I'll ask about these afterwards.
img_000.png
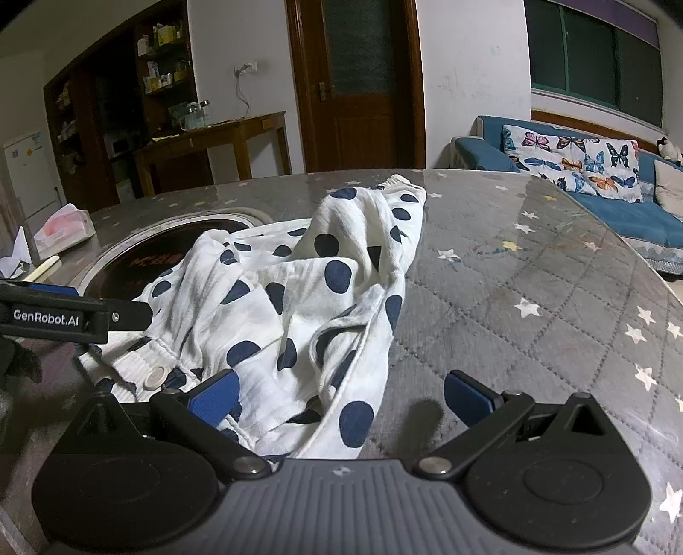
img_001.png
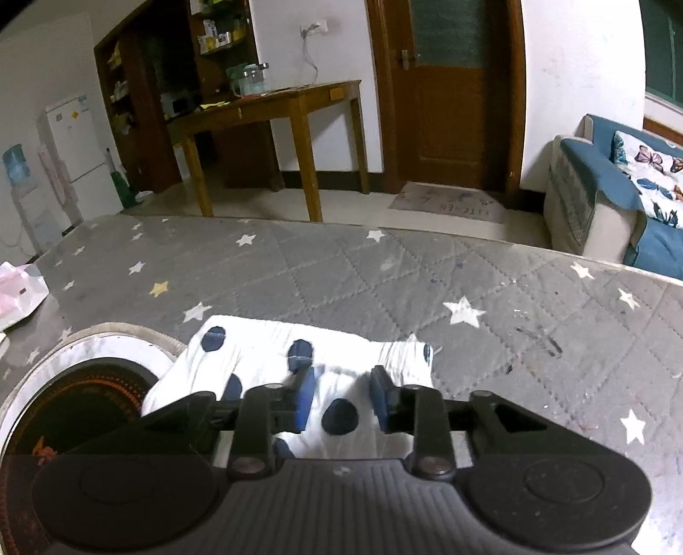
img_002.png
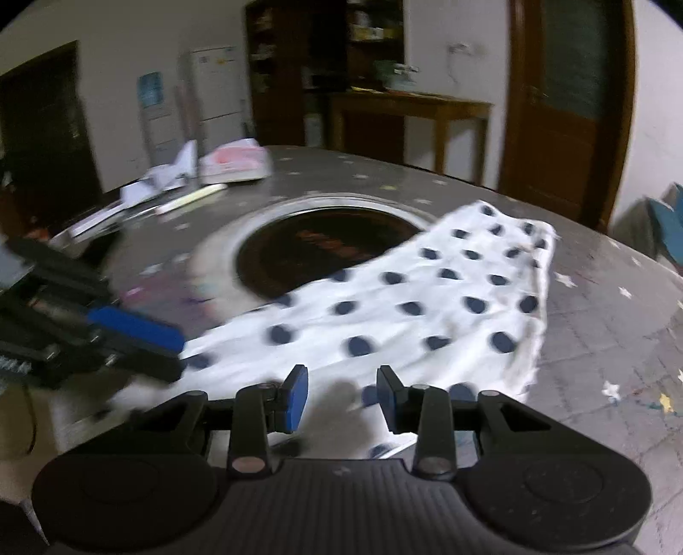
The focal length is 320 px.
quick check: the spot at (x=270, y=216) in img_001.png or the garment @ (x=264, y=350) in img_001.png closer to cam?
The garment @ (x=264, y=350) in img_001.png.
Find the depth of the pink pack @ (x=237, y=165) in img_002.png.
0.54 metres.
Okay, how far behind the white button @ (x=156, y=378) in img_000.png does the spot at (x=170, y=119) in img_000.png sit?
2.01 metres.
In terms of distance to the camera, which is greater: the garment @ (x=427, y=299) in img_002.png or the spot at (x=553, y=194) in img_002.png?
The spot at (x=553, y=194) in img_002.png.
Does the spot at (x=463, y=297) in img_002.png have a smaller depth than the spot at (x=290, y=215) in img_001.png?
Yep.
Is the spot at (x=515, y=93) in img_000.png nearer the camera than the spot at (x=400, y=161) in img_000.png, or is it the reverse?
The spot at (x=515, y=93) in img_000.png.
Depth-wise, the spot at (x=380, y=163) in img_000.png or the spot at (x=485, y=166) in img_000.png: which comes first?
The spot at (x=485, y=166) in img_000.png.
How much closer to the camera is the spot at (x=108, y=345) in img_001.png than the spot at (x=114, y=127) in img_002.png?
2.19 metres.
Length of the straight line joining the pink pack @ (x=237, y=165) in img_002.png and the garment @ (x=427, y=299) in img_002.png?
0.45 metres.
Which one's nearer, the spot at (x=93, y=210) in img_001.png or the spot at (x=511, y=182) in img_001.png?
The spot at (x=511, y=182) in img_001.png.
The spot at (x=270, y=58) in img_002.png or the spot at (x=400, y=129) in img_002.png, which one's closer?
The spot at (x=400, y=129) in img_002.png.
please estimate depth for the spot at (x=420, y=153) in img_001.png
1.92 metres.
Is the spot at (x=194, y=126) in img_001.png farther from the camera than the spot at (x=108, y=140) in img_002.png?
Nope.
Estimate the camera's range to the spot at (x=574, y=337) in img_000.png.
0.17 metres.
